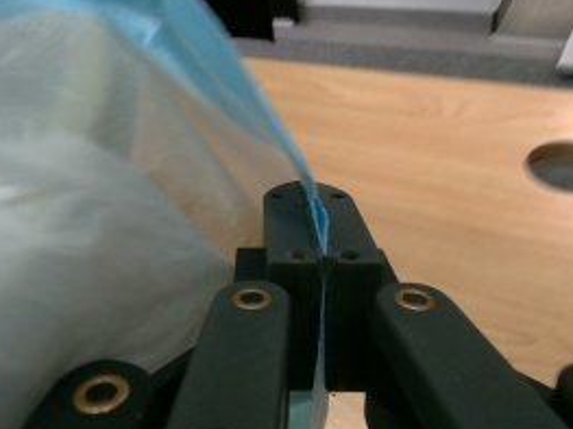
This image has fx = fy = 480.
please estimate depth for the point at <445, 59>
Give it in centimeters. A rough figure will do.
155 centimeters
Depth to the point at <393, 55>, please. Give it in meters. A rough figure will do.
1.62 meters
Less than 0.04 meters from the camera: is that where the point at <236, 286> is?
no
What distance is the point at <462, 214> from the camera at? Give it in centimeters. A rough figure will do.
29 centimeters
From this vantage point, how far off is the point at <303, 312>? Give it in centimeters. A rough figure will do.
8 centimeters
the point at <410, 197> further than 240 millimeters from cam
yes
